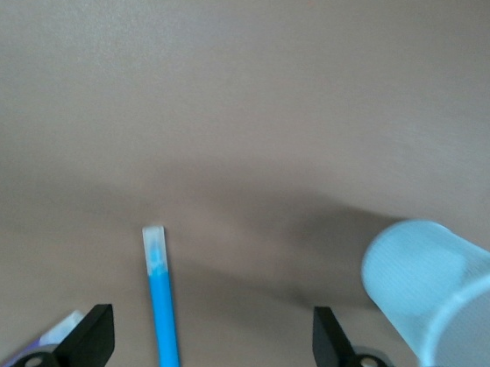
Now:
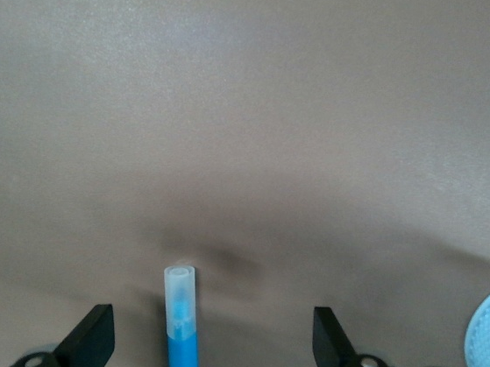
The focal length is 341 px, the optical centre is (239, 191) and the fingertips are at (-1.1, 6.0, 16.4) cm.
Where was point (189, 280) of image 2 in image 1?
[160, 235]
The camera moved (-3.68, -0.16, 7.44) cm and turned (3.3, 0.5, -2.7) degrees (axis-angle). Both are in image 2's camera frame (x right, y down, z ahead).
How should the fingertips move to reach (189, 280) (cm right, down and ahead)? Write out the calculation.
Match in image 1: (160, 235)
Lens distortion: small
Corrected for the turn = (160, 235) rotated by (-3.3, -0.5, 2.7) degrees = (154, 251)
Parallax in x = 154 − 189 = -35 px
Pixels from centre = 154 − 239 = -85 px
Depth = (focal length × move right − pixels from centre × move ahead) / parallax = (341 × (-3.68) − (-85) × 7.44) / (-35) = (-1254.88 − (-632.4)) / (-35) = -622.48 / (-35) = 17.8 cm
Right of the camera = (x − centre x) × depth / focal length = (189 − 239) × 17.8 / 341 = -2.6 cm
Down from the camera = (y − centre y) × depth / focal length = (280 − 191) × 17.8 / 341 = 4.6 cm
Offset = (right, down, depth) − fingertips = (-2.6, 4.6, 17.8) − (-1.1, 6.0, 16.4) = (-1.5, -1.4, 1.4) cm
Between the fingers? maybe
